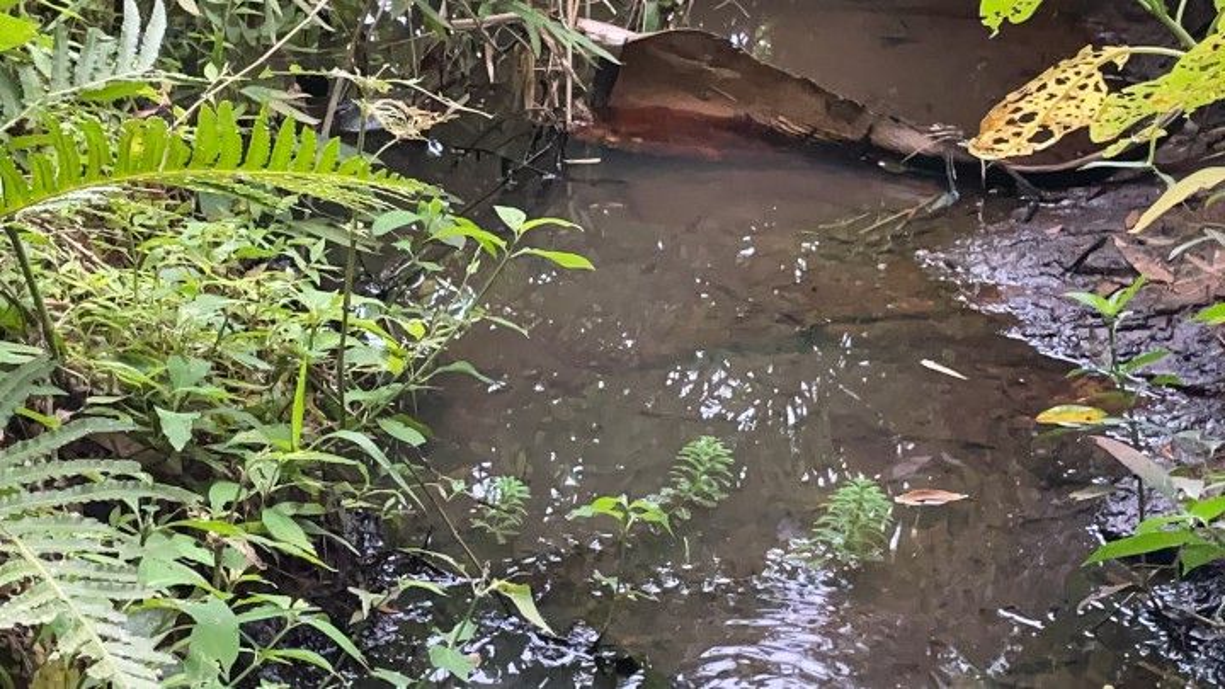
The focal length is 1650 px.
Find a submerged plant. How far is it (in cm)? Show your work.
Location: (849, 526)
Opposite edges: (812, 562), (883, 492)
Apparent span = sqrt((883 - 812)^2 + (562 - 492)^2) = 100 px
Physical span ≈ 11.6 cm
Distance from the camera = focal length * physical span / apparent span = 1650 * 11.6 / 100 = 191.4 cm
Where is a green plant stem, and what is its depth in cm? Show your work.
Location: (347, 298)
Opposite edges: (341, 424), (364, 104)
Apparent span = sqrt((364 - 341)^2 + (424 - 104)^2) = 321 px
Physical span ≈ 32.6 cm
Distance from the camera = focal length * physical span / apparent span = 1650 * 32.6 / 321 = 167.6 cm
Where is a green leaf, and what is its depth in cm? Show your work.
Location: (1139, 545)
Opposite edges: (1084, 562), (1193, 535)
Apparent span = sqrt((1193 - 1084)^2 + (562 - 535)^2) = 112 px
Physical span ≈ 11.1 cm
Distance from the camera = focal length * physical span / apparent span = 1650 * 11.1 / 112 = 163.5 cm
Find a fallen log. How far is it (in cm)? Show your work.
Location: (769, 101)
Opposite edges: (616, 70), (1086, 162)
Apparent span = sqrt((1086 - 616)^2 + (162 - 70)^2) = 479 px
Physical span ≈ 83.7 cm
Distance from the camera = focal length * physical span / apparent span = 1650 * 83.7 / 479 = 288.3 cm
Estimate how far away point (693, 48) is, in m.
2.830
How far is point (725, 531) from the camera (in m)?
1.928
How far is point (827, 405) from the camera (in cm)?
219.2
